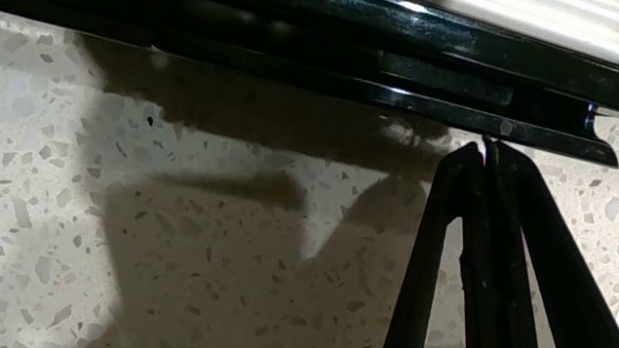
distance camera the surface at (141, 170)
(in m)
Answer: About 0.171 meters
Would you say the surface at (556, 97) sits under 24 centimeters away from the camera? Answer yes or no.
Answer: Yes
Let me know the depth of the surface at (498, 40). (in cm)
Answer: About 11.2 centimeters
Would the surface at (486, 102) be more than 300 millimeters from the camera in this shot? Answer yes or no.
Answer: No
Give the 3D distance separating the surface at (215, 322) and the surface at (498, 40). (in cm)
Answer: About 10.7 centimeters
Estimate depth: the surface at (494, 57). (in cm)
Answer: About 11.3 centimeters
